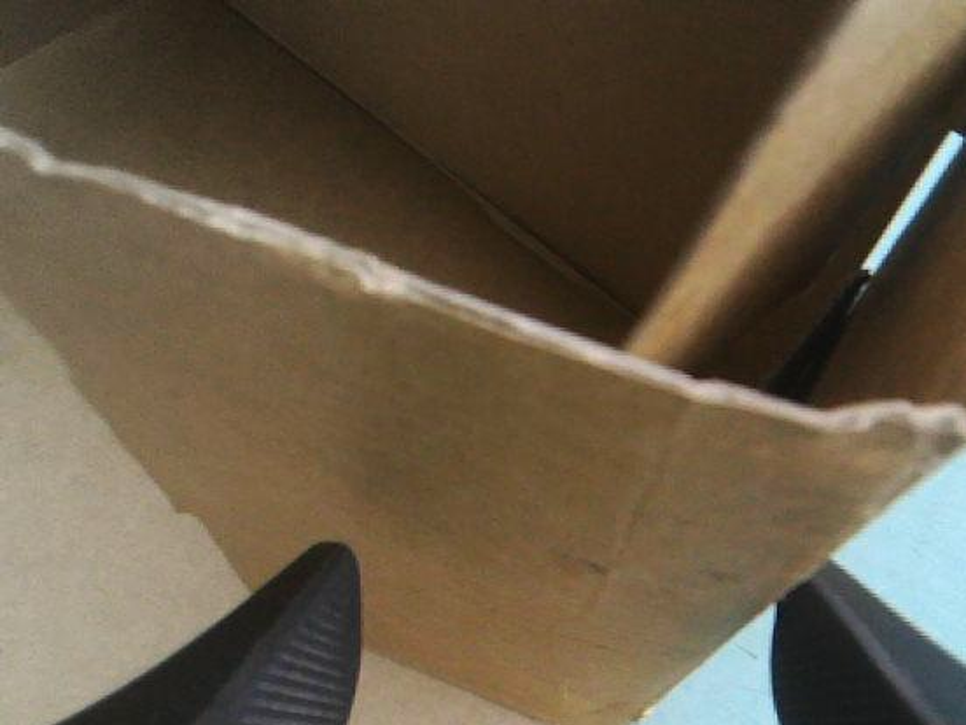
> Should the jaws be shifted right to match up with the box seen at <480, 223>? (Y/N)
N
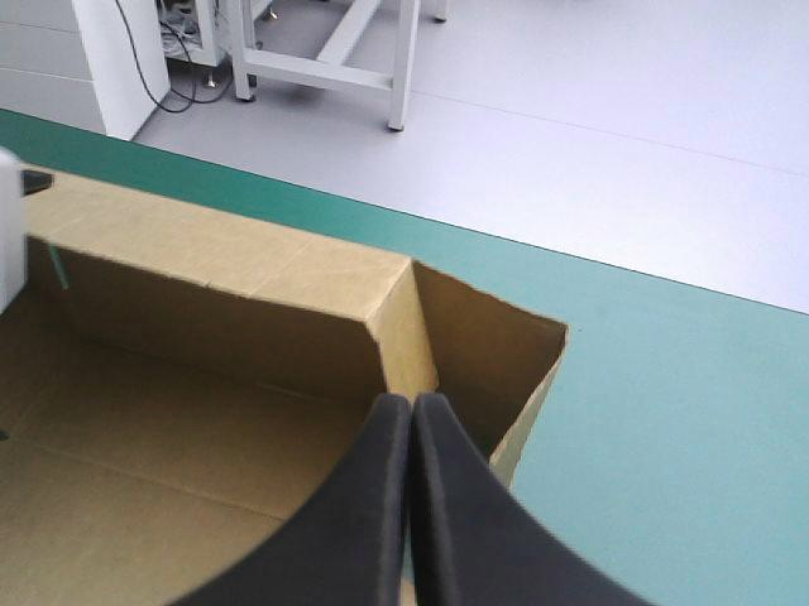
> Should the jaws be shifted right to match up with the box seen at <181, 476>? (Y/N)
N
